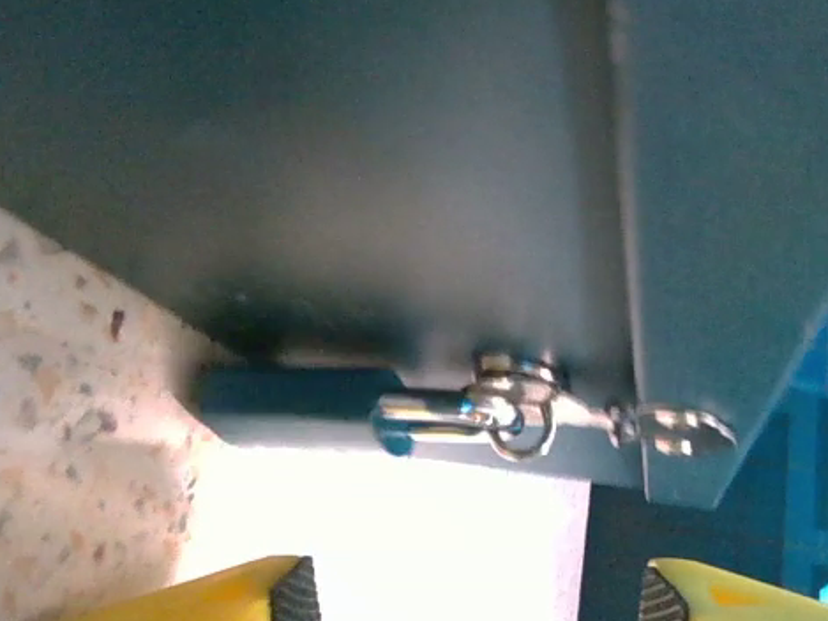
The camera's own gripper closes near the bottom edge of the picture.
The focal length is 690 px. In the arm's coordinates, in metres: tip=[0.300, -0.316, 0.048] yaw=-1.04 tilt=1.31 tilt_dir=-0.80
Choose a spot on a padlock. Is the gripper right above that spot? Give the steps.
Padlock: at (465, 417)
Where the gripper would land: (221, 549)
Error right in the image ≈ -0.004 m
Error up in the image ≈ 0.027 m
Image right, in the arm's axes = (cos(yaw), sin(yaw)) = (cos(-1.04), sin(-1.04)) = (0.506, -0.862)
Image up, in the arm's axes = (-sin(yaw), cos(yaw)) = (0.862, 0.506)
Move = error right × image right + error up × image up = -0.004 × (0.506, -0.862) + 0.027 × (0.862, 0.506) = (0.021, 0.017) m
New position = tip + move = (0.300, -0.316) + (0.021, 0.017) = (0.321, -0.299) m
Length of the move = √(0.021² + 0.017²) = 0.027 m
Lined up (within 0.02 m)? 0.027 ≥ 0.02, so no
